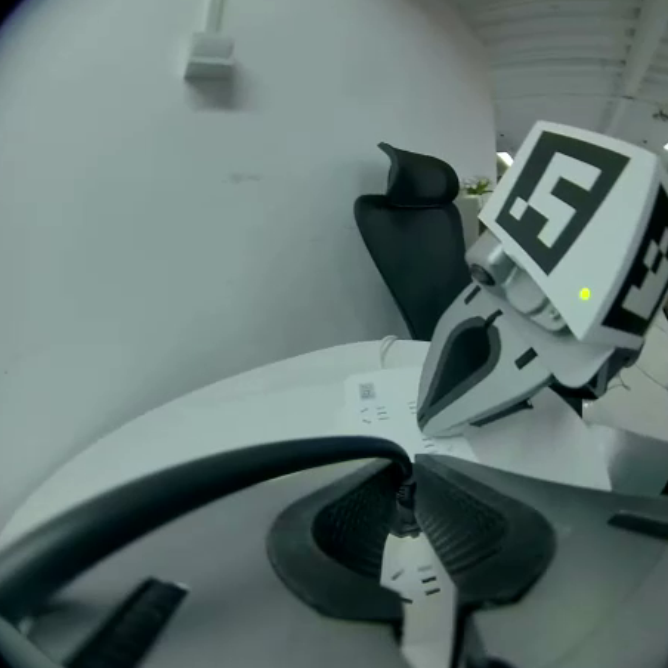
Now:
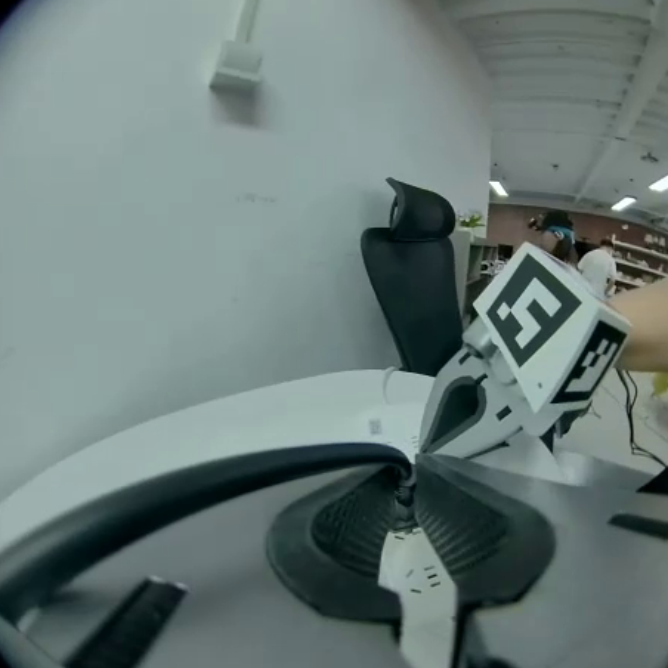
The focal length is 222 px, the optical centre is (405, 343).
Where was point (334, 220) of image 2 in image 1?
[327, 194]
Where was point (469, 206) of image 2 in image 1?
[475, 173]
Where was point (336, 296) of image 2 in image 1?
[336, 272]
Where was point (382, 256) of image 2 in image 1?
[378, 225]
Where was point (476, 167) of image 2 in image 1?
[479, 137]
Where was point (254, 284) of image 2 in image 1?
[247, 265]
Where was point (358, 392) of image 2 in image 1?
[354, 363]
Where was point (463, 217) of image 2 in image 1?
[469, 184]
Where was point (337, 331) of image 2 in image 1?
[341, 310]
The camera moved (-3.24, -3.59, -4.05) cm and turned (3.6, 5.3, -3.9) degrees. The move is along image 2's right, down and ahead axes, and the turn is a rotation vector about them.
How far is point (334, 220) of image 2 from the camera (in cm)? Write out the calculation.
In image 1: (327, 194)
Lens distortion: too large to triangulate
Estimated depth ≈ 53.2 cm
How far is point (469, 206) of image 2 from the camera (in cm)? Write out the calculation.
In image 1: (475, 173)
Lens distortion: too large to triangulate
Estimated depth ≈ 132.4 cm
